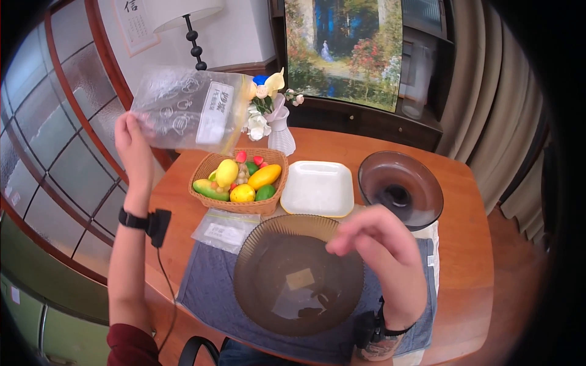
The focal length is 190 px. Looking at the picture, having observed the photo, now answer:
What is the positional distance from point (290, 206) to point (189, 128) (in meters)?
0.328

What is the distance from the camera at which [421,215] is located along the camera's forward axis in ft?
1.180

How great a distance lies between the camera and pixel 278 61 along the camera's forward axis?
2.799ft

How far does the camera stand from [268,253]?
41.3 centimetres

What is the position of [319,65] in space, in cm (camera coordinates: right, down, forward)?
(23.8, -60.5, 74.7)

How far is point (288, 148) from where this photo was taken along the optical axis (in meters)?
0.636

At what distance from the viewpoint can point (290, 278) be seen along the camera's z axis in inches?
15.63

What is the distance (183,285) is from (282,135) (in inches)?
21.65

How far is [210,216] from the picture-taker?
0.528m

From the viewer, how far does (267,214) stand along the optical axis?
19.80 inches

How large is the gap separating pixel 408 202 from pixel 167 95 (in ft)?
1.885

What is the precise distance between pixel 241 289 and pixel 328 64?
37.38 inches

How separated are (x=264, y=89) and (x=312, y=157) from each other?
0.292m

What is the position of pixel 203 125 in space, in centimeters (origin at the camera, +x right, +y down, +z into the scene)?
(-11.6, -11.1, 29.4)

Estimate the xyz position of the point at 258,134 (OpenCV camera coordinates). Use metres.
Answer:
(-0.036, -0.158, 0.512)

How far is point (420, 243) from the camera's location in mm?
364

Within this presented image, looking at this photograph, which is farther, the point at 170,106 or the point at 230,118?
the point at 230,118

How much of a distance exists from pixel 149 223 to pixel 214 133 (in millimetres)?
190

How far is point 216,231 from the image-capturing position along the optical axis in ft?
1.608
